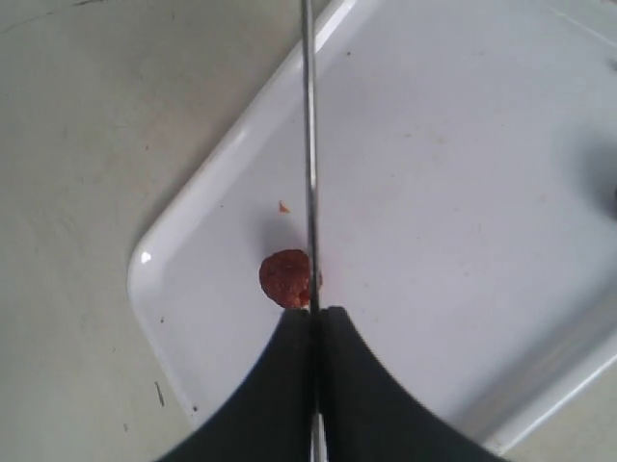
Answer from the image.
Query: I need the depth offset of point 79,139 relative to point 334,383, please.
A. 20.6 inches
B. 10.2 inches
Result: B
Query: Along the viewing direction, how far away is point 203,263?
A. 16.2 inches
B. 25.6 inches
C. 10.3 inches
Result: C
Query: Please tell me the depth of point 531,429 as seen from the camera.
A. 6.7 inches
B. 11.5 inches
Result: A
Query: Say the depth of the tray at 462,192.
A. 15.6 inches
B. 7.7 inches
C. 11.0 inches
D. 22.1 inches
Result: B
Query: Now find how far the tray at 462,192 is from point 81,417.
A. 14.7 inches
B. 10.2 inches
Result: B
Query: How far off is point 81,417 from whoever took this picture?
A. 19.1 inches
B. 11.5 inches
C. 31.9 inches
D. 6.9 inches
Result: B
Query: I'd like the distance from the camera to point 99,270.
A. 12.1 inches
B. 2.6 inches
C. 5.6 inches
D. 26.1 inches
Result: A
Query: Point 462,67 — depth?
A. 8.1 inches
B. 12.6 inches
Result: A
